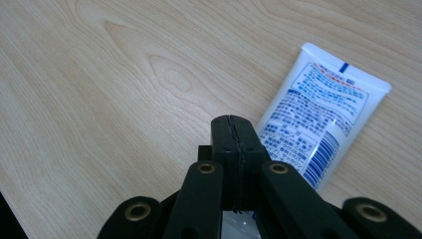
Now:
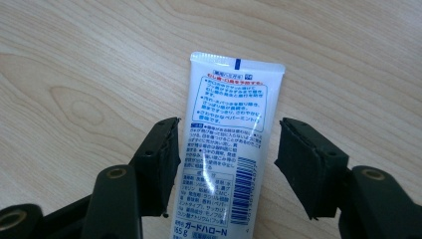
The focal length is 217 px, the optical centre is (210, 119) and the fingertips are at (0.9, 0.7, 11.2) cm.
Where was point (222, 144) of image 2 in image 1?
[314, 114]
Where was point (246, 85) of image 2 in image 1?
[346, 86]
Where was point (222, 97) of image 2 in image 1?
[322, 84]
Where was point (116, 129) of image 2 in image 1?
[202, 99]
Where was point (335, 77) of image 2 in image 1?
out of view
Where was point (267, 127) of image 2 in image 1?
[358, 124]
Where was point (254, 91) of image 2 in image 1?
[354, 92]
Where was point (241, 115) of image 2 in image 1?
[338, 102]
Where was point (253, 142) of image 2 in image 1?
[342, 128]
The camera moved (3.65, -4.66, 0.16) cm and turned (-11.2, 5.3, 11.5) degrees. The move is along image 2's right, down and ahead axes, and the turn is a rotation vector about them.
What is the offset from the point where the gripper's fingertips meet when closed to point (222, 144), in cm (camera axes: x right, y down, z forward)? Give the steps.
Same point in image 1: (314, 114)
Lens distortion: small
Corrected for the turn = (314, 114) rotated by (11.2, -5.3, -11.5) degrees = (286, 53)
Parallax in y = 53 - 144 = -91 px
Pixels from centre = 53 - 119 = -66 px
Depth = (focal length * move down - pixels from centre * move ahead) / parallax = (217 * (-4.66) - (-66) * 0.16) / (-91) = (-1011.22 - (-10.56)) / (-91) = -1000.66 / (-91) = 11.0 cm
Right of the camera = (x - centre x) * depth / focal length = (222 - 210) * 11.0 / 217 = 0.6 cm
Down from the camera = (y - centre y) * depth / focal length = (144 - 119) * 11.0 / 217 = 1.3 cm
From the fingertips = (right, down, depth) - fingertips = (0.6, 1.3, 11.0) - (0.9, 0.7, 11.2) = (-0.3, 0.6, -0.2) cm
Between the fingers? yes
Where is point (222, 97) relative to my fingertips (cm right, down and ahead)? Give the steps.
Same point in image 1: (322, 84)
Lens distortion: small
Corrected for the turn = (322, 84) rotated by (11.2, -5.3, -11.5) degrees = (290, 21)
Parallax in y = 21 - 97 = -76 px
Pixels from centre = 21 - 119 = -98 px
Depth = (focal length * move down - pixels from centre * move ahead) / parallax = (217 * (-4.66) - (-98) * 0.16) / (-76) = (-1011.22 - (-15.68)) / (-76) = -995.54 / (-76) = 13.1 cm
Right of the camera = (x - centre x) * depth / focal length = (222 - 210) * 13.1 / 217 = 0.7 cm
Down from the camera = (y - centre y) * depth / focal length = (97 - 119) * 13.1 / 217 = -1.3 cm
From the fingertips = (right, down, depth) - fingertips = (0.7, -1.3, 13.1) - (0.9, 0.7, 11.2) = (-0.2, -2.0, 1.9) cm
Between the fingers? no
